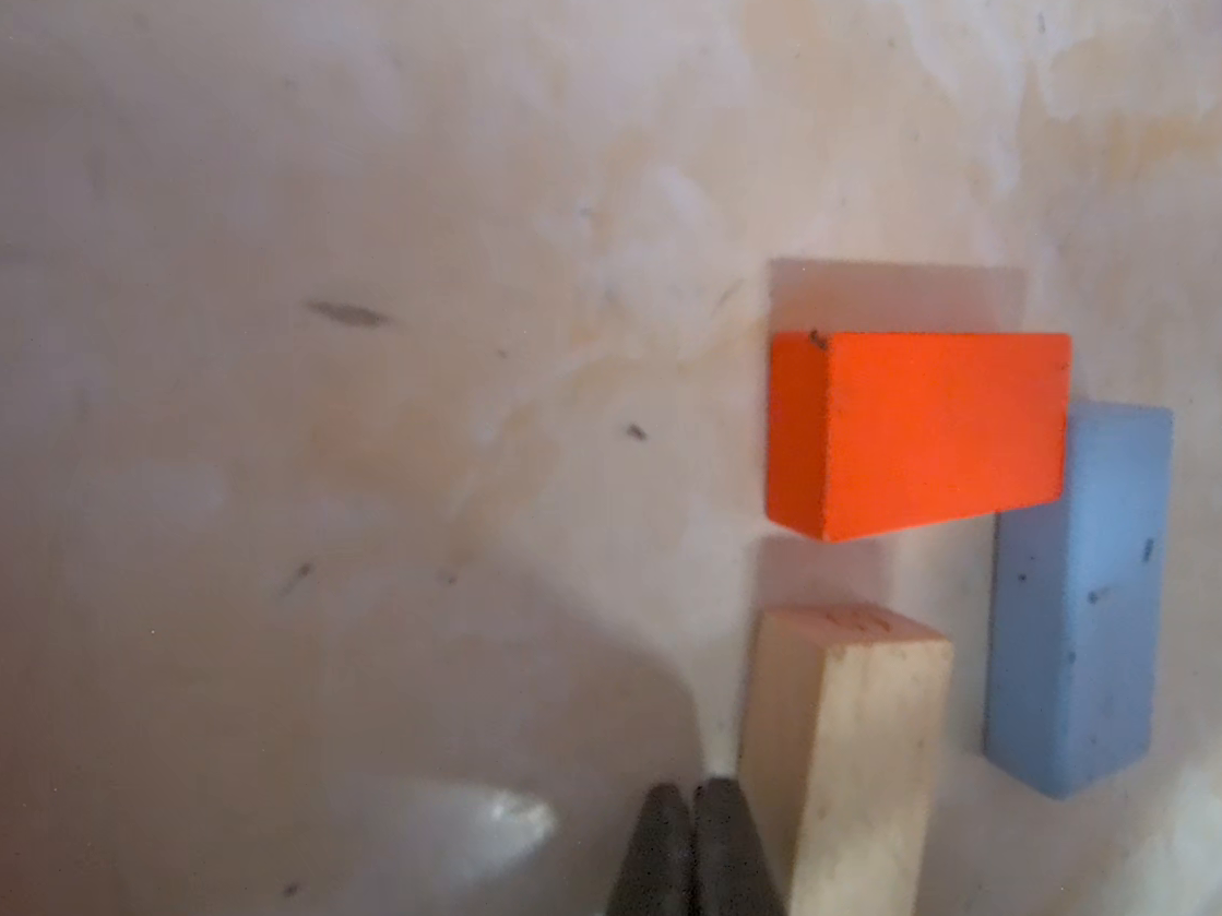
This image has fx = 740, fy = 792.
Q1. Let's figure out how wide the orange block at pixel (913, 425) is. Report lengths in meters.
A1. 0.024 m

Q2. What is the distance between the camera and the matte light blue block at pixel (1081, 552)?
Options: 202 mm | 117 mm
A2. 117 mm

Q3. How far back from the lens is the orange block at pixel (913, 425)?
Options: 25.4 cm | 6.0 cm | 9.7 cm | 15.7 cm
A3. 9.7 cm

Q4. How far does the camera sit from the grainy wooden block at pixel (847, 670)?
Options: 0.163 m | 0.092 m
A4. 0.092 m

